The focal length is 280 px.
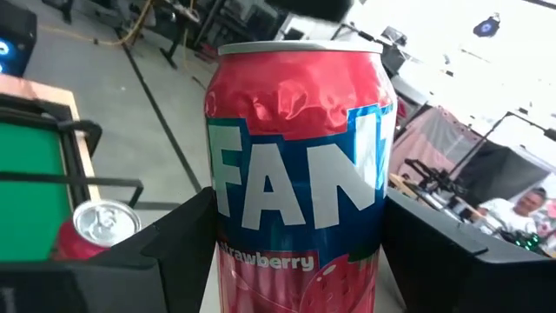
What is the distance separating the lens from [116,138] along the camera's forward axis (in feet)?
6.963

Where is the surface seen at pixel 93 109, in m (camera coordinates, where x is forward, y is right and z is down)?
(2.277, -1.484, -0.369)

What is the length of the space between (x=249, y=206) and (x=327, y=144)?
28 mm

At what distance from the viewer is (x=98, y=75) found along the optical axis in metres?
2.811

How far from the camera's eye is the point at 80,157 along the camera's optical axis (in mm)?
510

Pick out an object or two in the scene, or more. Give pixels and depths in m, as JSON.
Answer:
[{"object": "dented strawberry Fanta can", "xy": [301, 165], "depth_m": 0.076}]

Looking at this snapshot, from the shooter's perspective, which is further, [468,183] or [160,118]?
[468,183]

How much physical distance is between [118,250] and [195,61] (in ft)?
17.239

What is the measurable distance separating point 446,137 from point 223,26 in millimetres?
3562

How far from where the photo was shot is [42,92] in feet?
2.084

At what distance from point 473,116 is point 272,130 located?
4.725 metres

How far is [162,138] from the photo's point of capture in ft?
8.141

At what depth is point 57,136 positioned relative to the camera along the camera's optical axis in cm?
53.7

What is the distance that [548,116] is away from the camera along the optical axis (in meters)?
3.417

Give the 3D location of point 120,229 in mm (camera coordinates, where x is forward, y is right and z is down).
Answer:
(249, -138, 66)

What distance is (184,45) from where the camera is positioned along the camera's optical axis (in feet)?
14.079

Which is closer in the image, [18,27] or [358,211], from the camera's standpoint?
[358,211]
